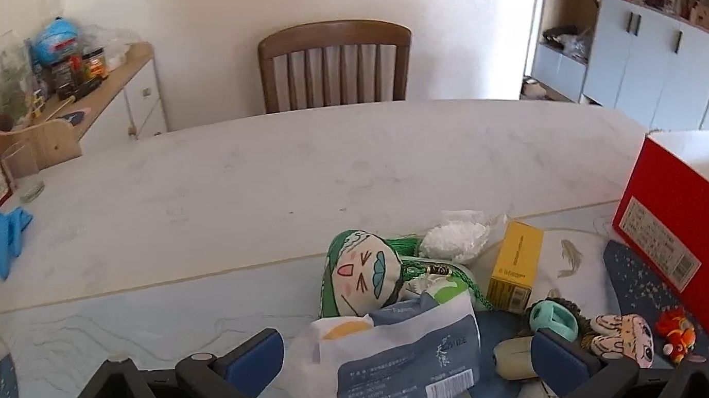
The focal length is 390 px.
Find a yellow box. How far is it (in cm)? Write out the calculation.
Pixel: (516, 267)
Opposite edges: (496, 261), (536, 273)
Span in pixels = √((536 - 496)² + (273 - 261)²) = 42 px
Physical span ≈ 3.1 cm
Depth = focal length · physical span / span in pixels = 390 · 3.1 / 42 = 28.8 cm
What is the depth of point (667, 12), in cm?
176.1
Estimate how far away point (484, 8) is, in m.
1.136
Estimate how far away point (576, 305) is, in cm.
28.6
